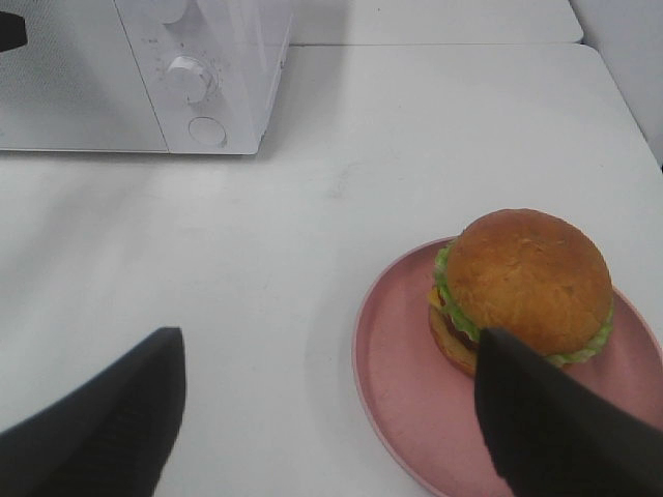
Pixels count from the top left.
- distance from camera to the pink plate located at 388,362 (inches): 15.0
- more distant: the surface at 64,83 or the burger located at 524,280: surface at 64,83
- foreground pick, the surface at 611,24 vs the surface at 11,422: surface at 11,422
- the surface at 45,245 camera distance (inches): 19.0
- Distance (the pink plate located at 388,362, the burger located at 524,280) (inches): 4.9
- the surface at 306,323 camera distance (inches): 16.3
